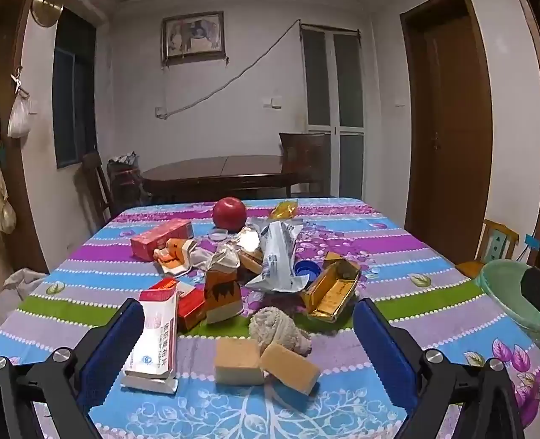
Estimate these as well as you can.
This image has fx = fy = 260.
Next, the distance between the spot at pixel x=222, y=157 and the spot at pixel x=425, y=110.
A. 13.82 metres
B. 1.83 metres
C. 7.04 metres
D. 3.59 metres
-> B. 1.83 metres
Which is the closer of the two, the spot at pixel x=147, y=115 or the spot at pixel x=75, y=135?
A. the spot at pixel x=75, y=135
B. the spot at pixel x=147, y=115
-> A. the spot at pixel x=75, y=135
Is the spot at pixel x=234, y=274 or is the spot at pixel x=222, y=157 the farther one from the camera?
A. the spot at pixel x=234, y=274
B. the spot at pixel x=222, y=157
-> B. the spot at pixel x=222, y=157
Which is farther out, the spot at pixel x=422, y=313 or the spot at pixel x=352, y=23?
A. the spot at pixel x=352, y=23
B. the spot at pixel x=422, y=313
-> A. the spot at pixel x=352, y=23
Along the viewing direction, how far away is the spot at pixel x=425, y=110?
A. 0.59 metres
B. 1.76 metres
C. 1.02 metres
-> B. 1.76 metres
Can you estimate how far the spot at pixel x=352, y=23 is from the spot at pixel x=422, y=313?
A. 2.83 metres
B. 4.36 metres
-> A. 2.83 metres
